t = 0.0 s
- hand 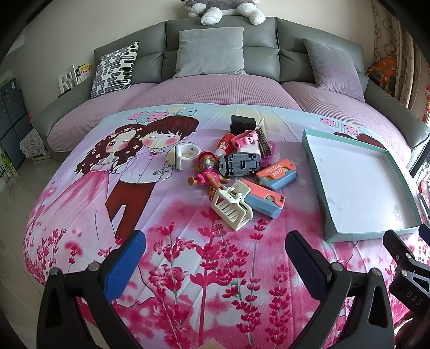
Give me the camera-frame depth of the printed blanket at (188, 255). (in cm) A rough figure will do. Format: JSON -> {"result_cm": 18}
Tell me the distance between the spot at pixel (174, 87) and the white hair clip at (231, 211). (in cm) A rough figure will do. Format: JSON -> {"result_cm": 70}
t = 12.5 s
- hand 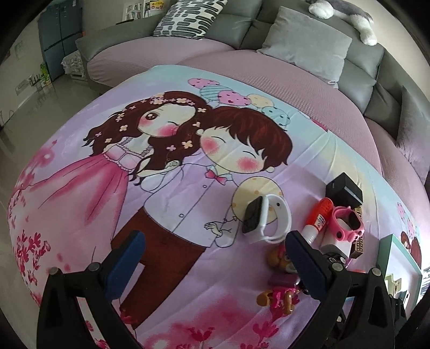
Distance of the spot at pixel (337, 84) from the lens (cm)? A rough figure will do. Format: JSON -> {"result_cm": 50}
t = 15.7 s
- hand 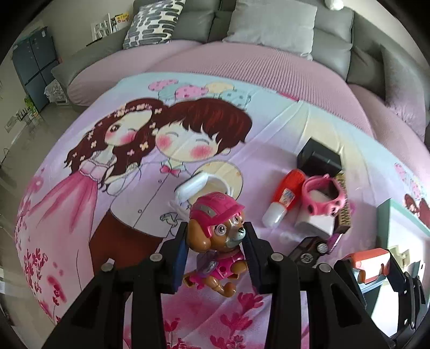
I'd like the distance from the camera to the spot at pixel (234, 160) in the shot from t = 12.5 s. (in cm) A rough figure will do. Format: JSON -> {"result_cm": 21}
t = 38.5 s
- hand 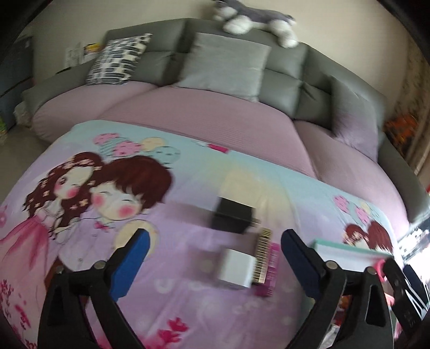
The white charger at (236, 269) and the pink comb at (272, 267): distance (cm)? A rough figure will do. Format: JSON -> {"result_cm": 6}
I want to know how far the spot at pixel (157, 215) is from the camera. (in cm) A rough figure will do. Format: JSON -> {"result_cm": 23}
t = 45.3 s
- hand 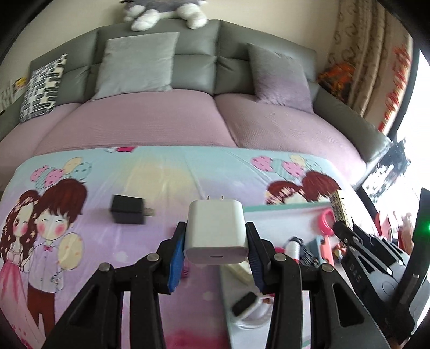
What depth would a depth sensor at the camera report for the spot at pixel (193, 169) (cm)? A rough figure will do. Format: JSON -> {"result_cm": 33}
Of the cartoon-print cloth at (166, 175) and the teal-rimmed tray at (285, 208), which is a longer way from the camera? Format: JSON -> {"result": "cartoon-print cloth"}
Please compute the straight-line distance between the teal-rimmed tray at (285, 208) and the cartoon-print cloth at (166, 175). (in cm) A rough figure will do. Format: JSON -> {"result_cm": 23}
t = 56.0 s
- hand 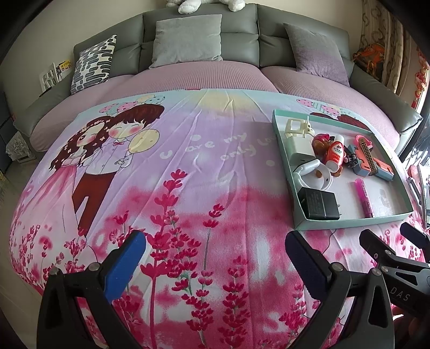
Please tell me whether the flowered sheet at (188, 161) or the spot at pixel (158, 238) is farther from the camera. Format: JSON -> {"result": "flowered sheet at (188, 161)"}
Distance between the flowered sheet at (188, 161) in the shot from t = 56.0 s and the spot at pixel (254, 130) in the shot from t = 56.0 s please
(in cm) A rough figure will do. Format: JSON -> {"result_cm": 14}
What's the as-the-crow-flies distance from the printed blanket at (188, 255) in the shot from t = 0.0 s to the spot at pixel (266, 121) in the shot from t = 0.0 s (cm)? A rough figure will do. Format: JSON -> {"result_cm": 35}
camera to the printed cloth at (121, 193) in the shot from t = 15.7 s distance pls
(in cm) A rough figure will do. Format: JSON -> {"result_cm": 18}
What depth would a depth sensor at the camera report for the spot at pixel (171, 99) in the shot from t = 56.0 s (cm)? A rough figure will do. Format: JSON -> {"result_cm": 39}
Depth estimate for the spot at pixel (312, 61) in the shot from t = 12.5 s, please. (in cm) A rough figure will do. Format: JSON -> {"result_cm": 48}
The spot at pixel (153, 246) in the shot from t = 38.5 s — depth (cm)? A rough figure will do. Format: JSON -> {"result_cm": 20}
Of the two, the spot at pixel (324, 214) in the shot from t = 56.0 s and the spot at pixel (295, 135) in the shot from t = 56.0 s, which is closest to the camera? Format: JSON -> {"result": "spot at pixel (324, 214) in the shot from t = 56.0 s"}
